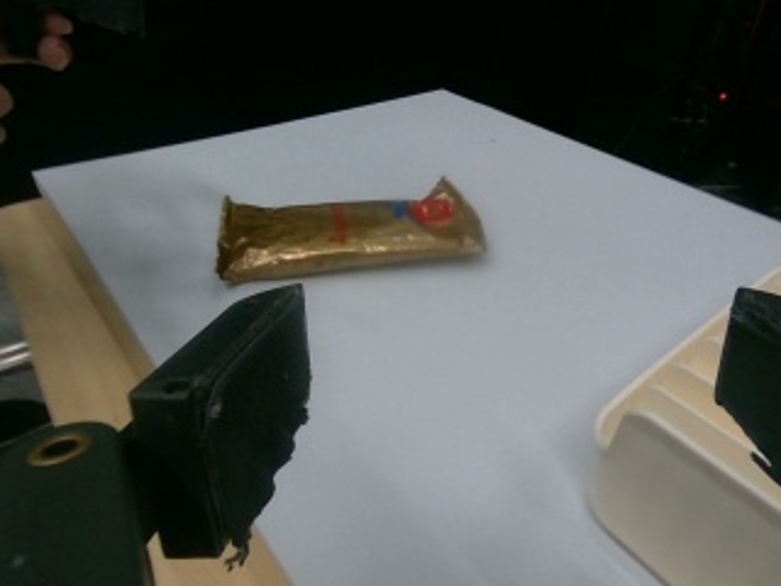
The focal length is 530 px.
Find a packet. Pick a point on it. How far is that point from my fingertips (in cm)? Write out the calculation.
Where the fingertips would meet: at (502, 323), depth ≈ 11.2 cm
Packet: at (294, 240), depth ≈ 38.2 cm
Forward = object depth − fingertip depth = 38.2 − 11.2 = 27.0 cm
Right of the fingertips ≈ -12.8 cm
Down from the fingertips ≈ -4.4 cm
Straight-line distance = √(forward² + right² + down²) = √(27.0² + (-12.8)² + (-4.4)²) = 30.2 cm
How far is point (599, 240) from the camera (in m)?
0.45
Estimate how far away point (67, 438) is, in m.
0.06
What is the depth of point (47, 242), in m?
0.43
